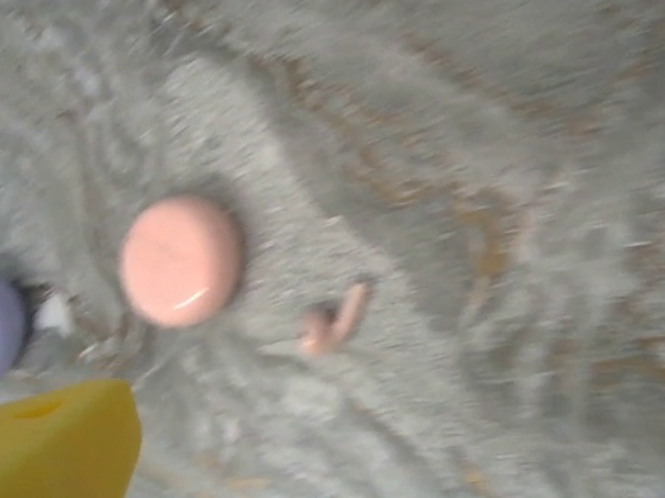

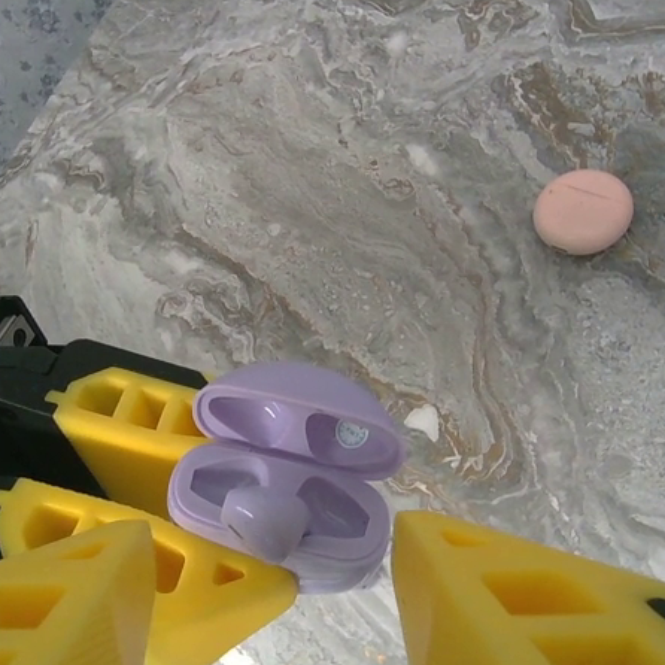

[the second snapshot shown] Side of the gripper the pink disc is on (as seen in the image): right
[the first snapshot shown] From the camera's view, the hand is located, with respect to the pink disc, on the right.
